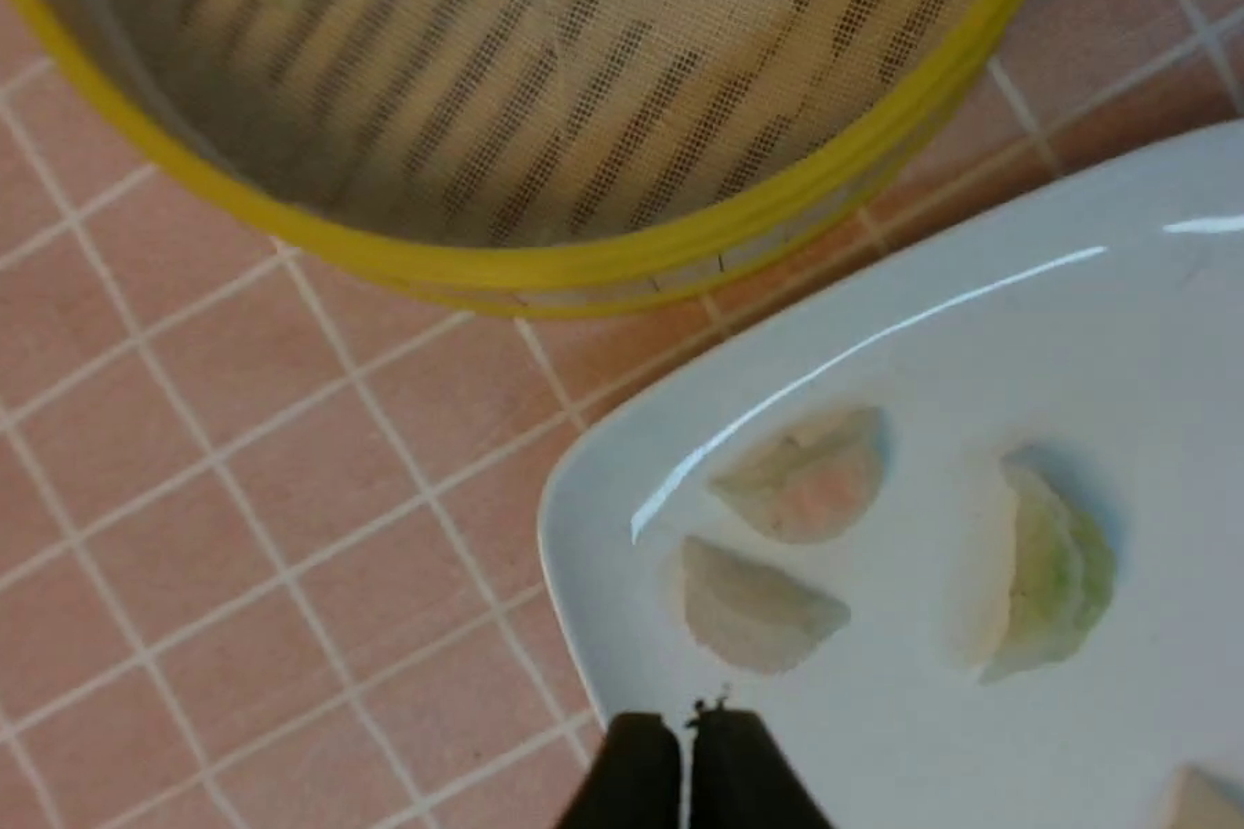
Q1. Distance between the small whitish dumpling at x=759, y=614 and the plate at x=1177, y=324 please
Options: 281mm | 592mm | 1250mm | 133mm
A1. 133mm

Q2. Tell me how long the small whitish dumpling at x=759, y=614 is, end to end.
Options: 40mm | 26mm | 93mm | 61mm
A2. 40mm

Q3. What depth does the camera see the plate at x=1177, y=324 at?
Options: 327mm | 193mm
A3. 327mm

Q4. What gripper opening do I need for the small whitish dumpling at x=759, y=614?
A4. 28mm

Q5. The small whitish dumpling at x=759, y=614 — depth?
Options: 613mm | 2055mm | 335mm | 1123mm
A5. 335mm

